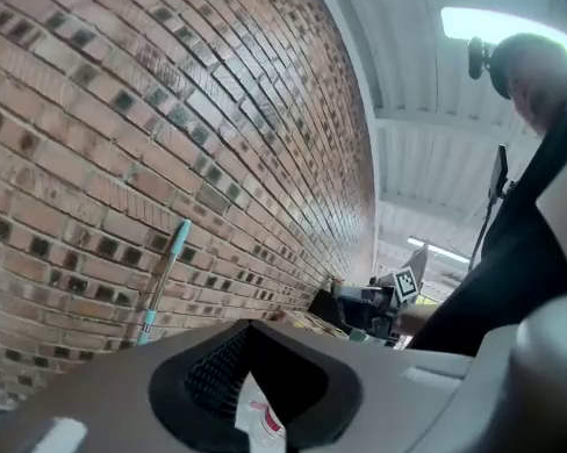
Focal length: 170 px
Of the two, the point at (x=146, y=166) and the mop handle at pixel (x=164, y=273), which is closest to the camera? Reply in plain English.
The point at (x=146, y=166) is nearer the lens.
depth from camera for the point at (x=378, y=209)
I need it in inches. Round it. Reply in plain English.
The point at (x=378, y=209) sits about 119 in away.
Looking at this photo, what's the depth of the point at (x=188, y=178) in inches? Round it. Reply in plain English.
The camera is 16 in from the point at (x=188, y=178).
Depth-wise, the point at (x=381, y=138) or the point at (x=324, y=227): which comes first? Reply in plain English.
The nearer one is the point at (x=324, y=227).
